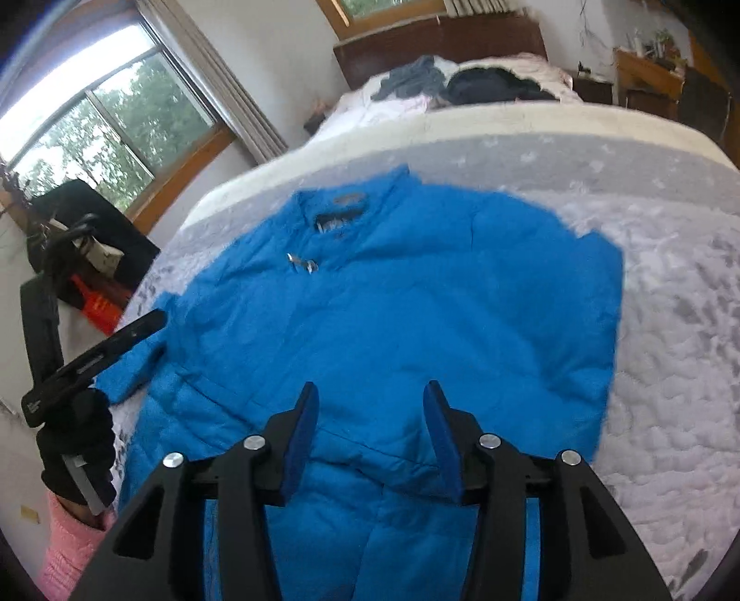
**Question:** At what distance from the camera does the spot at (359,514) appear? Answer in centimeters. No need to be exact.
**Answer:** 13cm.

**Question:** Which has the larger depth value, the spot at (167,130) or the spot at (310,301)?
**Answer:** The spot at (167,130).

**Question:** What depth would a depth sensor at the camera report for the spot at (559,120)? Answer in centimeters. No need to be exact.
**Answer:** 28cm.

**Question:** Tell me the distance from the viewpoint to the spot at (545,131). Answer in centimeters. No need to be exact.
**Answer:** 27cm.

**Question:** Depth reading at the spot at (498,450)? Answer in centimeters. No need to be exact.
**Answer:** 7cm.

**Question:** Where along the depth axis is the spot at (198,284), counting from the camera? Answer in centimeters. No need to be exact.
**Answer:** 37cm.

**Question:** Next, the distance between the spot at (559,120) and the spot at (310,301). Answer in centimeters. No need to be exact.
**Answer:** 45cm.

